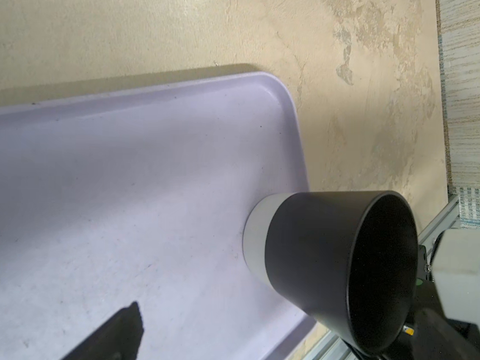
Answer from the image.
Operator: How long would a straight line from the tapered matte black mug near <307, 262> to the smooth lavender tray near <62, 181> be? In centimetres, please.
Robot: 13.8 centimetres
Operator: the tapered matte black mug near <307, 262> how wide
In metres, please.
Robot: 0.105 metres
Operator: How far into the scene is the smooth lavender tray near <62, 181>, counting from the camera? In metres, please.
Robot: 0.146 metres
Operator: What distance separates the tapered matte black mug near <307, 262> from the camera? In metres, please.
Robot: 0.168 metres
